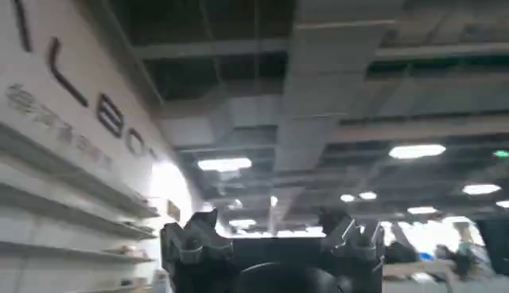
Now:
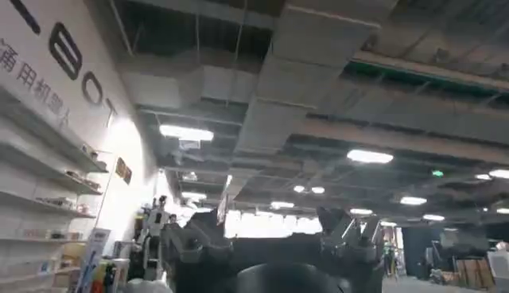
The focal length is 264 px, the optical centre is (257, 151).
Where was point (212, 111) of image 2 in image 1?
[245, 139]
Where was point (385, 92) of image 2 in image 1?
[416, 83]
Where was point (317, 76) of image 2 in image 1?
[340, 84]
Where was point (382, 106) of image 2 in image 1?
[416, 97]
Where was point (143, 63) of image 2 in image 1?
[175, 108]
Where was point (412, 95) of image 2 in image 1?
[447, 78]
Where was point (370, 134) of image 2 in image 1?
[411, 129]
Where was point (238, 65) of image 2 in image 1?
[260, 91]
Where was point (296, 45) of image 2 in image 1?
[312, 60]
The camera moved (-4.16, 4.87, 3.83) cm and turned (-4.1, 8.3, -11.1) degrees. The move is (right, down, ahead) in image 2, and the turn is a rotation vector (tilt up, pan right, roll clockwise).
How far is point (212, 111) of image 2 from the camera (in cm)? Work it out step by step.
Match in image 1: (245, 139)
Lens distortion: small
Without the rotation = (245, 139) rotated by (4.1, -8.3, 11.1) degrees = (211, 114)
Parallax in y = 114 − 111 = 3 px, too small to triangulate
Estimated depth ≈ 598.1 cm
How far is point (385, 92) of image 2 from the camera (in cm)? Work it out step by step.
Match in image 1: (416, 83)
Lens distortion: small
Without the rotation = (416, 83) rotated by (4.1, -8.3, 11.1) degrees = (381, 95)
Parallax in x = 381 − 385 = -4 px, too small to triangulate
Estimated depth ≈ 508.1 cm
